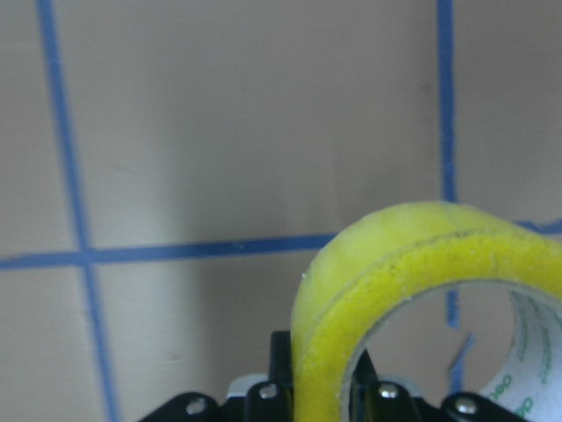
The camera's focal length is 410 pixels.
Is the spot at (x=78, y=392) less than 0.6 meters away from where the picture was taken?
Yes
Distance from the spot at (x=182, y=117) to the spot at (x=260, y=321)? (in m)
0.174 meters
distance from camera to the spot at (x=362, y=200)? (in m)
0.319 meters
The spot at (x=471, y=352) — depth? (in m)
0.343 meters
